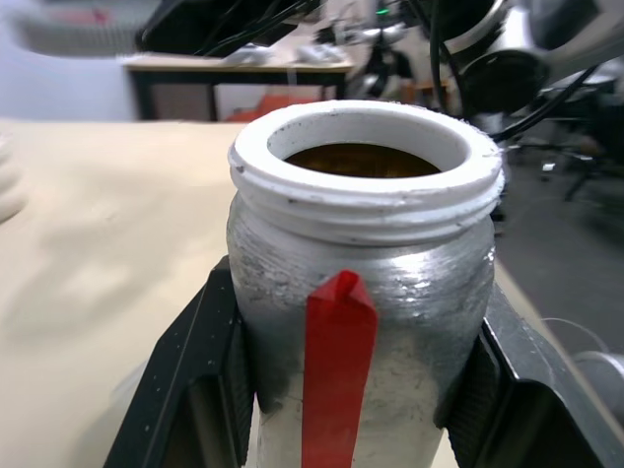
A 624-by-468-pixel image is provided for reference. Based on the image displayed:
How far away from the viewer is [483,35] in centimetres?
28.6

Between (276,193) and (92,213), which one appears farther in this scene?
(92,213)

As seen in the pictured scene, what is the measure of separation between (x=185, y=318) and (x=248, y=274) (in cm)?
1.5

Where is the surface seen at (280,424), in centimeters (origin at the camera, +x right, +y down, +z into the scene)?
(-0.6, 3.5, 7.1)

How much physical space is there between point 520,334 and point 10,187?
0.486 meters

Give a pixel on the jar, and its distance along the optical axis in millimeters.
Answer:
(362,264), 54 millimeters

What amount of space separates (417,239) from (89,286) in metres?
0.328

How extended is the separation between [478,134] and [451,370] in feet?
0.128

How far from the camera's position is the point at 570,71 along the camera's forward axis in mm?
296

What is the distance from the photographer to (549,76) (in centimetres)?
30.0

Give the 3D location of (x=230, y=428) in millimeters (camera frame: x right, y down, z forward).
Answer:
(-13, 31, 61)

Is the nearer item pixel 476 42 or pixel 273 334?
pixel 273 334

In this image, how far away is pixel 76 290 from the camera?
309mm

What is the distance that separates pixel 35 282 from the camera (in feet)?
1.036

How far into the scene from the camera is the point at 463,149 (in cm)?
6.4

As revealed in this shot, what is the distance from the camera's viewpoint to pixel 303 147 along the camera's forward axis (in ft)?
0.234

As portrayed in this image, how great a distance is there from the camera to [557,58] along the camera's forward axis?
0.968 feet
